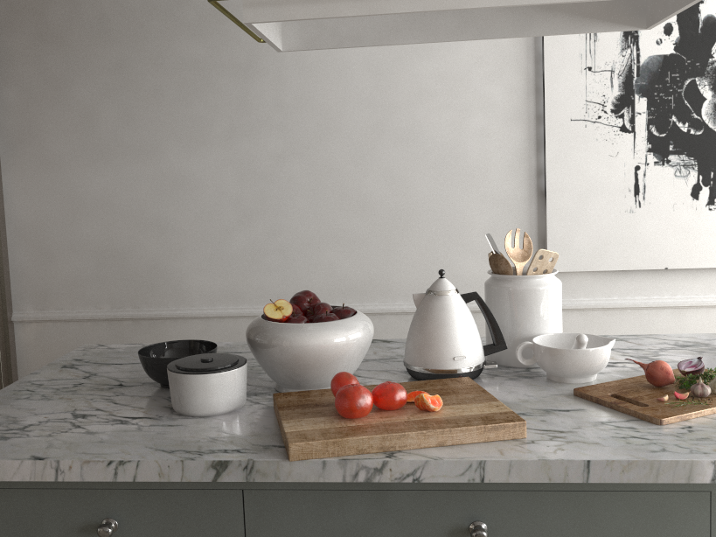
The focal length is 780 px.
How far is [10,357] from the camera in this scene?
10.8 feet

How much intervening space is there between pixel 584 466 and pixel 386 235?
6.55 ft

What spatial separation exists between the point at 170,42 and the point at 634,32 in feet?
5.96

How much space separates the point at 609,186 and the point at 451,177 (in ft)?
1.99

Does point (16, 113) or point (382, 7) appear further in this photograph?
point (16, 113)

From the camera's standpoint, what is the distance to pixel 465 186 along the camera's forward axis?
3.11 metres

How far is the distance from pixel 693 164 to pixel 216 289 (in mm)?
1948

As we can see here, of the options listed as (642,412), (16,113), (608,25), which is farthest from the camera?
(16,113)

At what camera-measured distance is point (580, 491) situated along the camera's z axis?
132 centimetres

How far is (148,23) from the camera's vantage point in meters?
3.11

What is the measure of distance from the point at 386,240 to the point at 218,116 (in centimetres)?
85

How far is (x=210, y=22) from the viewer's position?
10.1ft

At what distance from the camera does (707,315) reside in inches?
122

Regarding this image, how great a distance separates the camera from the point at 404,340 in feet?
6.82

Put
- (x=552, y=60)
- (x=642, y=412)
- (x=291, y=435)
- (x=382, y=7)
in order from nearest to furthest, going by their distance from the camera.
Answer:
(x=291, y=435) → (x=642, y=412) → (x=382, y=7) → (x=552, y=60)

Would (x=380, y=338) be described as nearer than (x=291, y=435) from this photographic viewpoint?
No

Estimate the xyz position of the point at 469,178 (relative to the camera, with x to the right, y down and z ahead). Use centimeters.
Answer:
(44, -36, 310)

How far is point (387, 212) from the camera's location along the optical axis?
3.14 metres

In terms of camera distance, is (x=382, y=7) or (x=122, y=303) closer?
(x=382, y=7)

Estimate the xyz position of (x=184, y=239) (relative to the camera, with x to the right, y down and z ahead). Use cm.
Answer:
(-73, -12, 322)

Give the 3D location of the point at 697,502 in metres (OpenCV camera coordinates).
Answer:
(0.56, 0.38, 1.31)

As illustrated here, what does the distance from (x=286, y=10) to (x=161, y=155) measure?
70.5 inches

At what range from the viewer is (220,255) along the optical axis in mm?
3213
